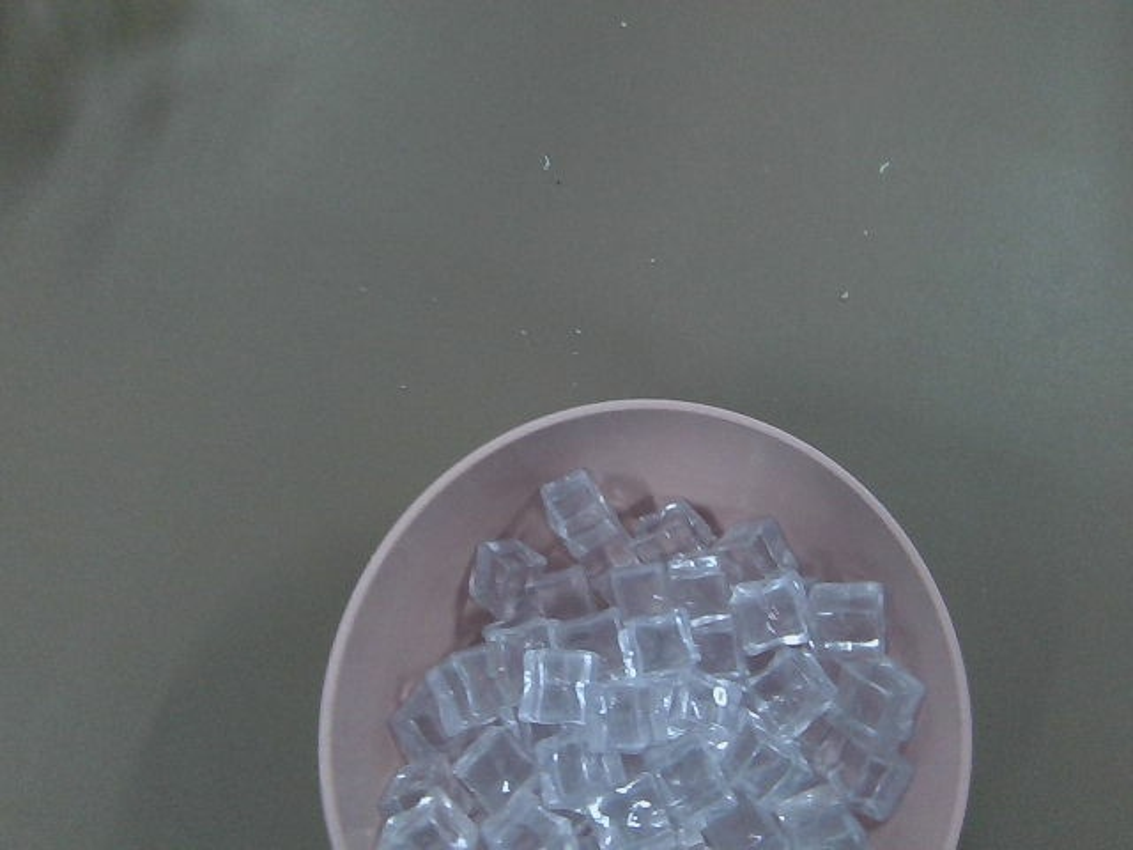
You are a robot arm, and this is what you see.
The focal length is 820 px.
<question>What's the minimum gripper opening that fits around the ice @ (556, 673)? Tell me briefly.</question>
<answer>Around 2.0 cm across.</answer>
